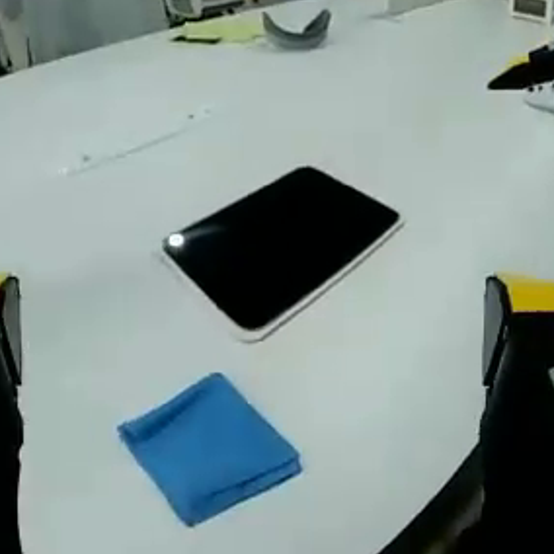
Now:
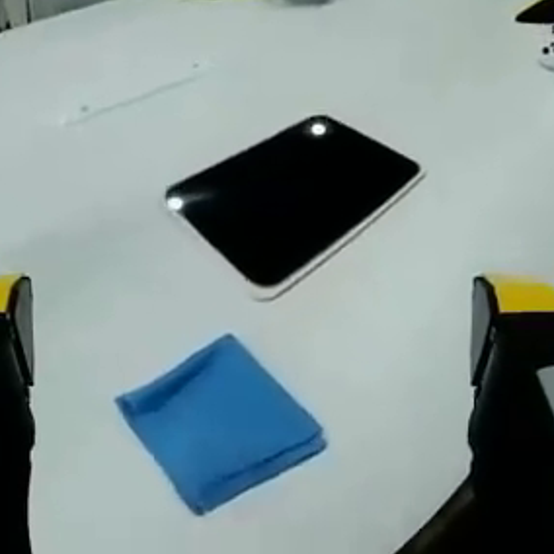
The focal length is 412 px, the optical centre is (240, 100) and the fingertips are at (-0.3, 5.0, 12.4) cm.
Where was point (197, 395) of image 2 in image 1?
[189, 425]
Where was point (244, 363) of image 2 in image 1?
[231, 398]
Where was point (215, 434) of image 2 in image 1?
[204, 457]
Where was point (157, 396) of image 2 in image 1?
[153, 425]
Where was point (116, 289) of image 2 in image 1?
[114, 331]
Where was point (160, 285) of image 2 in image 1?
[155, 328]
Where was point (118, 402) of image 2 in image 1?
[119, 430]
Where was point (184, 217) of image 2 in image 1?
[177, 265]
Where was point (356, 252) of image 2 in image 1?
[336, 297]
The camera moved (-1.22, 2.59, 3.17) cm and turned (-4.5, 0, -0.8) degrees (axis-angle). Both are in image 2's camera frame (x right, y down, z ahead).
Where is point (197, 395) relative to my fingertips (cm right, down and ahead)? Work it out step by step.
Same point in image 1: (189, 425)
Lens distortion: too large to triangulate
Depth ≈ 21.2 cm
Right of the camera ≈ -2.7 cm
Down from the camera ≈ 18.8 cm
From the fingertips = (right, down, depth) - fingertips = (-2.7, 18.8, 21.2) - (-0.3, 5.0, 12.4) = (-2.4, 13.8, 8.8) cm
Between the fingers? no
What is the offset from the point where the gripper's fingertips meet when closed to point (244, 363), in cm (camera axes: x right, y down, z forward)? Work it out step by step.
Same point in image 1: (231, 398)
Lens distortion: too large to triangulate
Depth ≈ 23.1 cm
Right of the camera ≈ 0.3 cm
Down from the camera ≈ 17.3 cm
From the fingertips = (right, down, depth) - fingertips = (0.3, 17.3, 23.1) - (-0.3, 5.0, 12.4) = (0.6, 12.3, 10.7) cm
Between the fingers? no
